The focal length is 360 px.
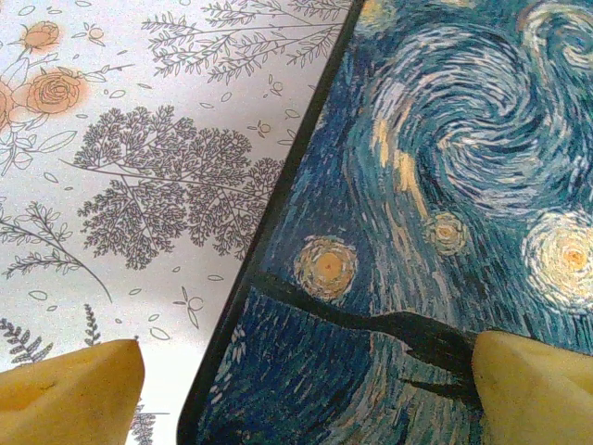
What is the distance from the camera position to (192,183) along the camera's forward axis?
0.622 ft

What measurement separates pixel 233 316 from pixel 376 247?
0.042 m

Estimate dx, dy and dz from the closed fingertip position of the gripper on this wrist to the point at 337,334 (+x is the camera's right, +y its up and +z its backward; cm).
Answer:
(0.8, 0.6, 0.2)

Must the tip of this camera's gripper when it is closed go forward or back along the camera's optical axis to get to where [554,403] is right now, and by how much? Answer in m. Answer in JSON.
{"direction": "back", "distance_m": 0.029}

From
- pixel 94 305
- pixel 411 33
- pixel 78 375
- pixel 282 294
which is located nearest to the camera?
pixel 78 375

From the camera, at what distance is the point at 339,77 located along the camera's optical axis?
11.5cm

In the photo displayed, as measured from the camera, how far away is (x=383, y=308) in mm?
94

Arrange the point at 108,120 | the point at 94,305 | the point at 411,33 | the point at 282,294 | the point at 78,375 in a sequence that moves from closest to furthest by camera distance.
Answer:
the point at 78,375, the point at 282,294, the point at 411,33, the point at 94,305, the point at 108,120

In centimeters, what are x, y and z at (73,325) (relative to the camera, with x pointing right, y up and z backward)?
(-10.5, -4.8, -16.6)

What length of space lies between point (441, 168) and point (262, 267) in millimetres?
61

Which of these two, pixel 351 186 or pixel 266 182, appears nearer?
pixel 351 186

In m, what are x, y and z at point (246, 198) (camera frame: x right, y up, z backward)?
(-0.028, 0.013, -0.190)

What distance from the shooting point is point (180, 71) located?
20.7cm

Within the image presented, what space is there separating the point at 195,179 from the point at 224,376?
0.125 meters

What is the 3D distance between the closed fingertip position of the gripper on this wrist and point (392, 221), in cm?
4.3

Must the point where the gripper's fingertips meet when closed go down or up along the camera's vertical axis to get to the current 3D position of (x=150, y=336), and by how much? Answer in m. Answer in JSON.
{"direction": "down", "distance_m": 0.019}

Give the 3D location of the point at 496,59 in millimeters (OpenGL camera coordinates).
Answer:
(67, 56, -122)

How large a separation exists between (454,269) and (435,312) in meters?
0.013

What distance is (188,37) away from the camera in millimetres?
214

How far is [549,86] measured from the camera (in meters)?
0.120

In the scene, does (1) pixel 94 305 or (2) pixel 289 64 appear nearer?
(1) pixel 94 305

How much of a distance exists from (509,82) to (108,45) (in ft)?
0.688

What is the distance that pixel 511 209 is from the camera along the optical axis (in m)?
0.106

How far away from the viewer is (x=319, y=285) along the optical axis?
0.095 meters

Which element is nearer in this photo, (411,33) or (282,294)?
(282,294)

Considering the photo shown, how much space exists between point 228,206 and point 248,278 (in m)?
0.100

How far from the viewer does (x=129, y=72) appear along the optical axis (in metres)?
0.205
